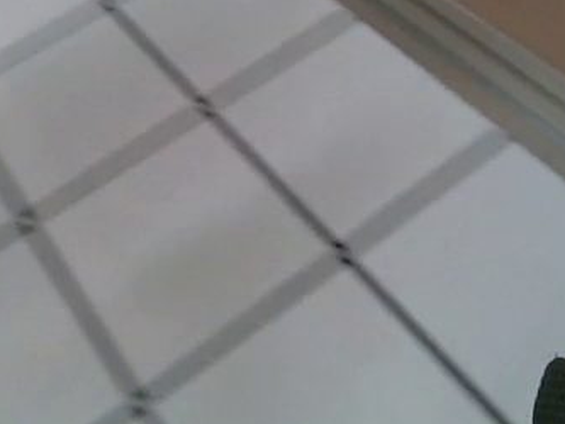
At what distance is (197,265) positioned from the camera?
28.4 cm

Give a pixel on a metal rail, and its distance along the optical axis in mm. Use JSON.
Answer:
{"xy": [472, 63], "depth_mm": 332}

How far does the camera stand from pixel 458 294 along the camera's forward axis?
27.4 cm

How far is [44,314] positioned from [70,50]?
152 mm

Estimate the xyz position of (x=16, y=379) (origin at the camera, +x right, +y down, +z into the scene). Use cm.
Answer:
(-10.6, 6.7, 26.2)

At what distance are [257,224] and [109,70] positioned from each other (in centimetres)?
12.2

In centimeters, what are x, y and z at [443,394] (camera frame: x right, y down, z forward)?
(5.7, 6.5, 25.6)

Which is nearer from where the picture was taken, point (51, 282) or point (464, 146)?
point (51, 282)

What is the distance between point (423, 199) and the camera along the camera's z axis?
0.30 meters

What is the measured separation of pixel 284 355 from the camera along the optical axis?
26.4cm

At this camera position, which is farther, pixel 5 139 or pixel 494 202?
pixel 5 139

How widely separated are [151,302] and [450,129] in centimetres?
15.4

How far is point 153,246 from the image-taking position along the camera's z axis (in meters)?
0.29

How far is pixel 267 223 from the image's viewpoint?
293 mm

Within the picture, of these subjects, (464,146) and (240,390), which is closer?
(240,390)

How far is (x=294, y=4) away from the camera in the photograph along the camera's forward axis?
0.36 metres

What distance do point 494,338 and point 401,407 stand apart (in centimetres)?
4.5

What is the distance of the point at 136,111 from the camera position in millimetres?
326
